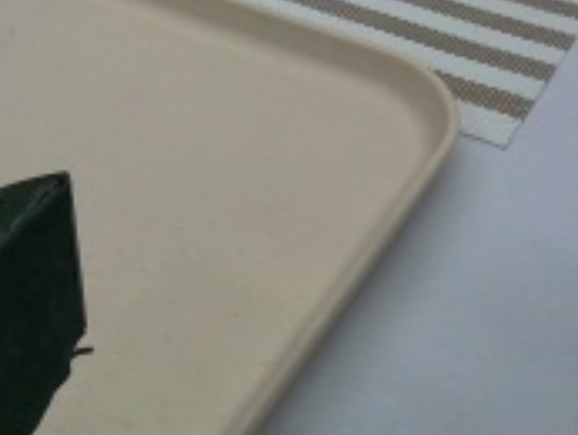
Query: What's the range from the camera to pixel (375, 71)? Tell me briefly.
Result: The depth is 21.6 centimeters.
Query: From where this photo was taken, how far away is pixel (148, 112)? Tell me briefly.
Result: 21.2 centimeters.
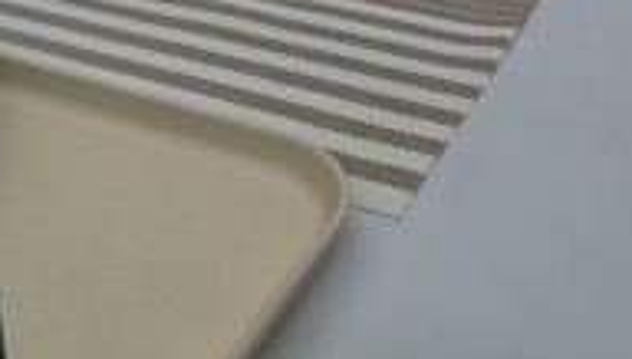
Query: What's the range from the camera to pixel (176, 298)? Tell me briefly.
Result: The depth is 18.5 centimeters.
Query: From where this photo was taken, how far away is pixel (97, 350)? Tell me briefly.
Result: 16.8 centimeters.
